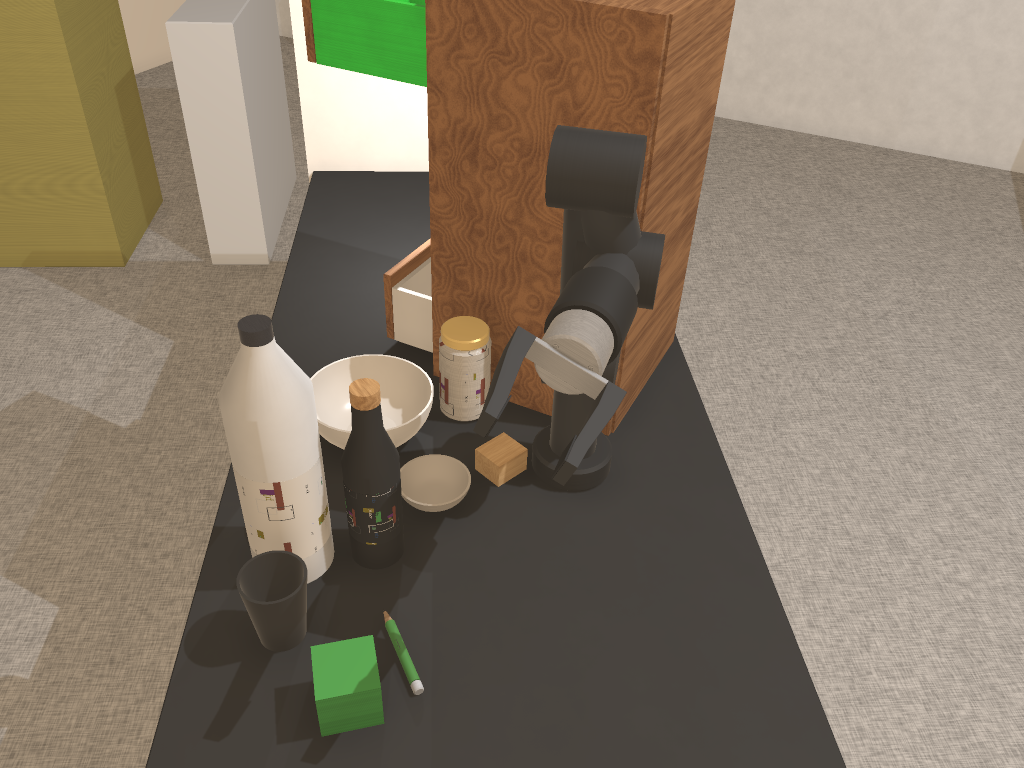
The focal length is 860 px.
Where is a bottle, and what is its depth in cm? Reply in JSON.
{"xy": [276, 449], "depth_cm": 81.0}
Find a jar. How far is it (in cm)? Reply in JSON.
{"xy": [464, 367], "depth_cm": 109.8}
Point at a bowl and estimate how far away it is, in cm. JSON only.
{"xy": [434, 482], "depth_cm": 105.8}
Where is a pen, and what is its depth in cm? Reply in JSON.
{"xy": [403, 654], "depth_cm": 85.3}
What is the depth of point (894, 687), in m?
1.63
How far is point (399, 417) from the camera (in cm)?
115.2
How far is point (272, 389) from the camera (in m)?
0.79
